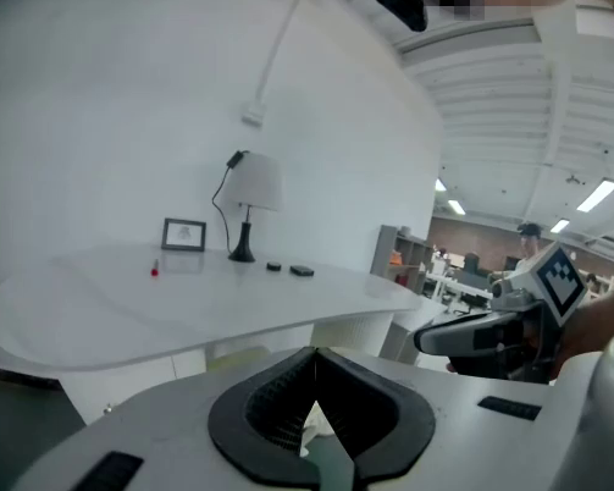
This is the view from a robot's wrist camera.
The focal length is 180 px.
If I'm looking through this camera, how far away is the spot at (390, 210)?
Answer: Approximately 51.7 in.
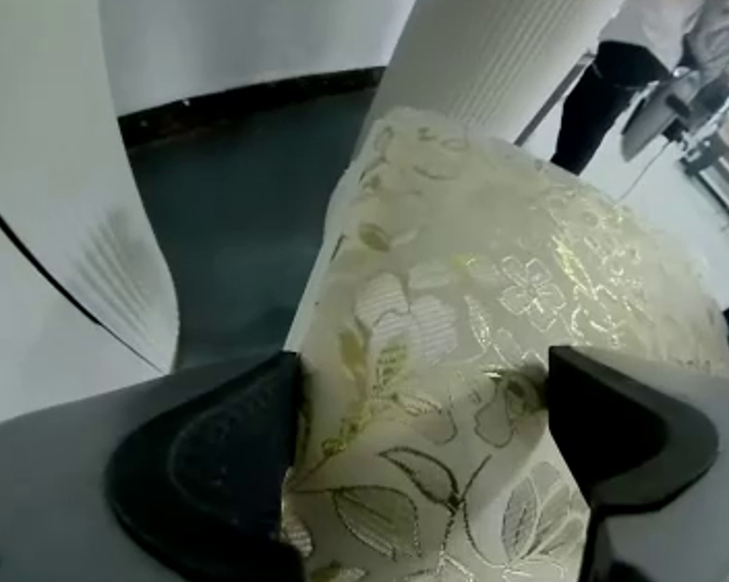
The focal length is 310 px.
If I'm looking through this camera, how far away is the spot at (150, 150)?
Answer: Approximately 21.2 in.
